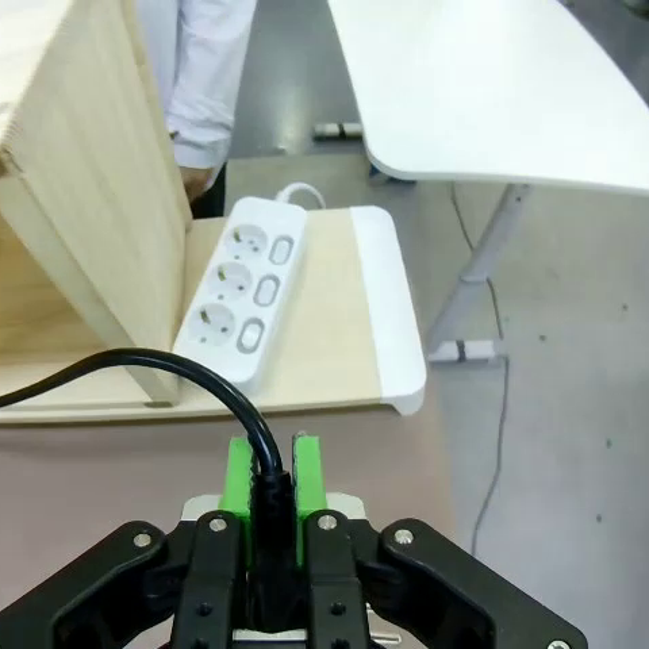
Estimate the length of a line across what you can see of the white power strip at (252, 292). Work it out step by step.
Real size: about 7.4 cm
Edge pixels: (203, 275), (284, 304)
Size in pixels = sqrt((284 - 203)^2 + (304 - 275)^2) = 86 px
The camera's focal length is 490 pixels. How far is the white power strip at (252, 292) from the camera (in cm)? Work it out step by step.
Depth = focal length * real size / size in pixels = 490 * 7.4 / 86 = 42.2 cm
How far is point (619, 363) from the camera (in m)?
1.353
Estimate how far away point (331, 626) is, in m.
0.073
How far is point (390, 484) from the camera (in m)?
0.409
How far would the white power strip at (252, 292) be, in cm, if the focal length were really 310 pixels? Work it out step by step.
Depth = focal length * real size / size in pixels = 310 * 7.4 / 86 = 26.7 cm
